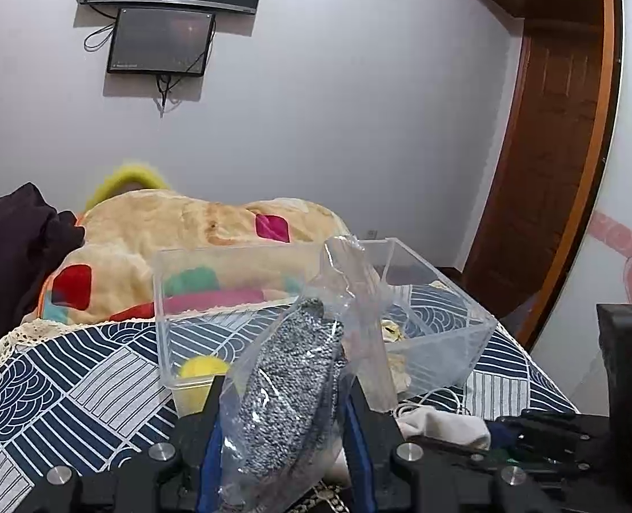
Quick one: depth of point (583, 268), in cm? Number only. 110.9
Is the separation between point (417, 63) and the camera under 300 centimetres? yes
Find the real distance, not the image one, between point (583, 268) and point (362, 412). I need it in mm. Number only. 1470
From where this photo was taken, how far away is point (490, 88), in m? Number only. 1.978
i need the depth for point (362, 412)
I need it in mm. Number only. 95
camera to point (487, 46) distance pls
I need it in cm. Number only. 182.2
